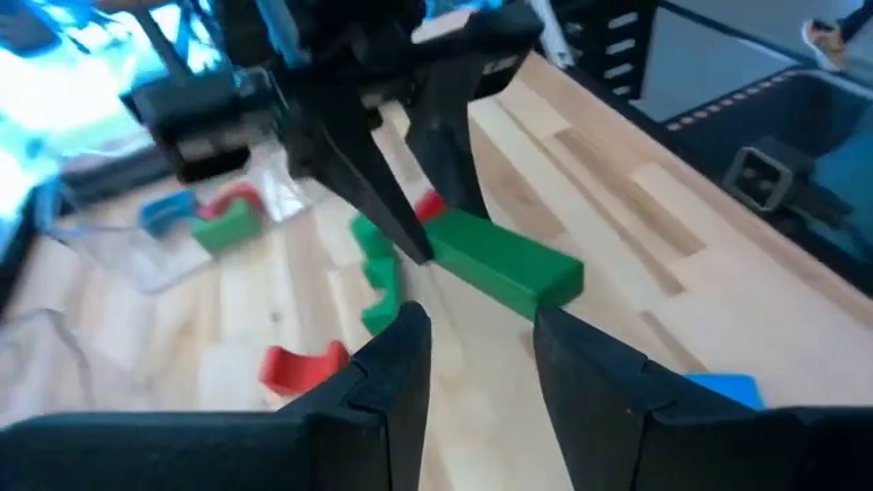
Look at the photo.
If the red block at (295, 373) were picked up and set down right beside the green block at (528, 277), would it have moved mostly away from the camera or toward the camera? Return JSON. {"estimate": "toward the camera"}
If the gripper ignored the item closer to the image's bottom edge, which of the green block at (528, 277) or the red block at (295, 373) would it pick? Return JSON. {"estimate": "the green block"}
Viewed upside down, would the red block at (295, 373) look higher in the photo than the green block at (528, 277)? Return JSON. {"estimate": "yes"}
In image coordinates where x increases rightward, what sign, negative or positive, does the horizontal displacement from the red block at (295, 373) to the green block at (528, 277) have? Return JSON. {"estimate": "positive"}
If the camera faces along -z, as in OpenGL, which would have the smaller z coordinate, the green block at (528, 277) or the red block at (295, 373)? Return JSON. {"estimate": "the red block"}
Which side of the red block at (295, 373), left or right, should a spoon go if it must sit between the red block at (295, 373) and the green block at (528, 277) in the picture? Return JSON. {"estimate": "right"}
